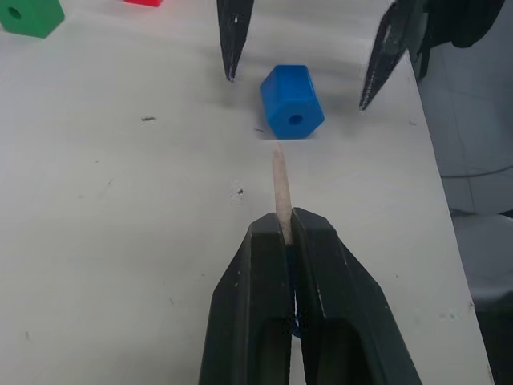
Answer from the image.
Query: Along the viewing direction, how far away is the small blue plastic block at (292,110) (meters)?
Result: Roughly 0.16 m from the viewpoint.
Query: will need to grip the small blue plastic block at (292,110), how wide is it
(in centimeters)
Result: Approximately 3 cm.
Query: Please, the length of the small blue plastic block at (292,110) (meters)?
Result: My estimate is 0.04 m.
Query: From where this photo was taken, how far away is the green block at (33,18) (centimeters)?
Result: The camera is 20 cm from the green block at (33,18).
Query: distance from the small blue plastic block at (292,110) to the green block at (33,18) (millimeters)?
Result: approx 182 mm
